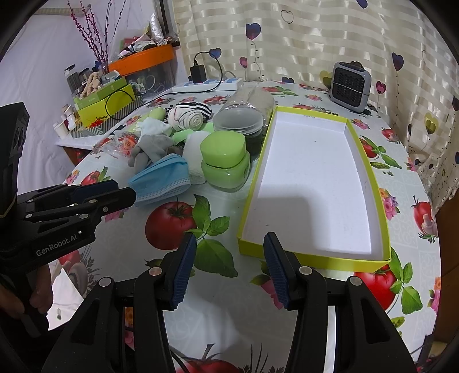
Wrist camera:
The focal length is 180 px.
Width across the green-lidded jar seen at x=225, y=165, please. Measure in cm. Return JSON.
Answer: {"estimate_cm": 5.6}
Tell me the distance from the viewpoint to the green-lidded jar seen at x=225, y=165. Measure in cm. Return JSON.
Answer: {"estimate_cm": 18.6}
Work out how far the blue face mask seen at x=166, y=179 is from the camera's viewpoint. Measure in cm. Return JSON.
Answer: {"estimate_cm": 21.1}
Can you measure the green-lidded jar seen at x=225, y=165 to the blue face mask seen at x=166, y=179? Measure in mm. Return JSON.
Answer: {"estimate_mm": 80}
